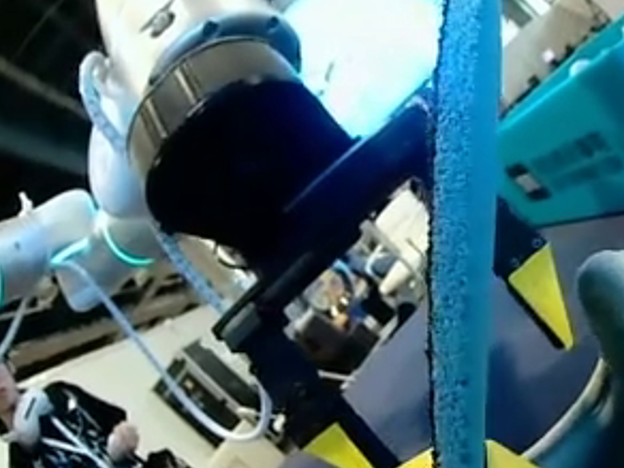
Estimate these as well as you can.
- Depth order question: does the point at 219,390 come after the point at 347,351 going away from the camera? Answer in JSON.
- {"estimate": true}
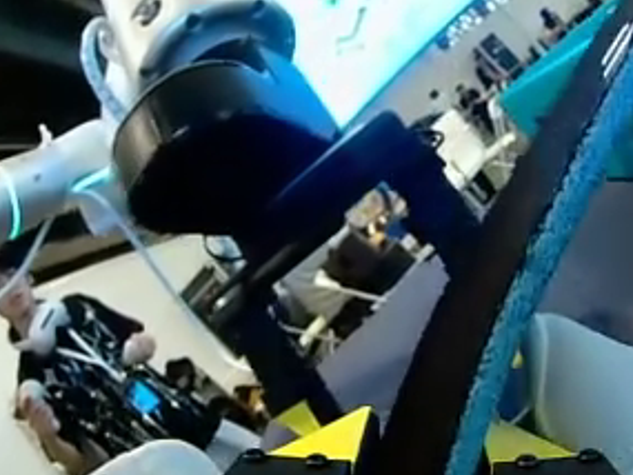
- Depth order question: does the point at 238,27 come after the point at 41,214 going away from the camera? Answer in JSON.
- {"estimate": false}
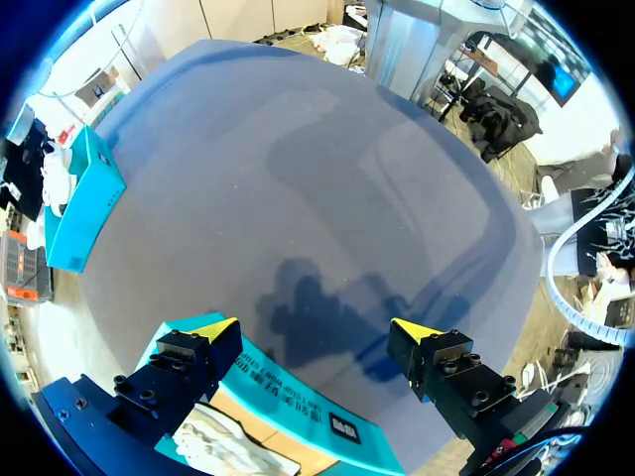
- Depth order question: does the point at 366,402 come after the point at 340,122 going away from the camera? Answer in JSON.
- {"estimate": false}
